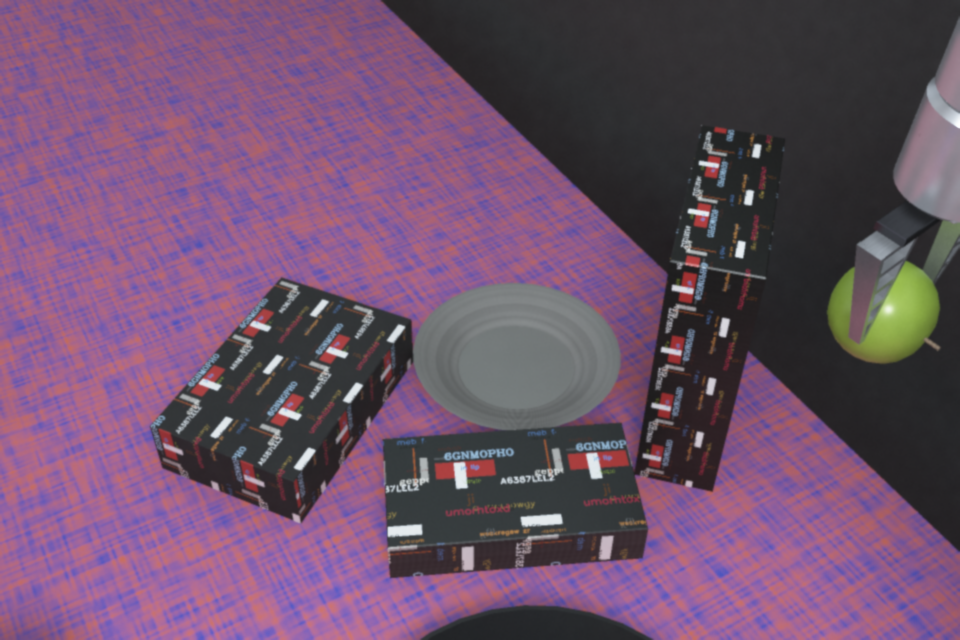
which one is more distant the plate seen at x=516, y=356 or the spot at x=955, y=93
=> The plate seen at x=516, y=356
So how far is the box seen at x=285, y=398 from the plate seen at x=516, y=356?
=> Approximately 201 millimetres
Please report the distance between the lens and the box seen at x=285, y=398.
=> Approximately 815 millimetres
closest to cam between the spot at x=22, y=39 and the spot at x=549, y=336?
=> The spot at x=549, y=336
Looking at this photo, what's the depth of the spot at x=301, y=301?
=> Approximately 891 millimetres
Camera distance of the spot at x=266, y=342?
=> Approximately 857 millimetres
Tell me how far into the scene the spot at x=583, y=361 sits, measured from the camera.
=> Approximately 904 millimetres
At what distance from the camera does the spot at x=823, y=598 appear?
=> Approximately 754 millimetres
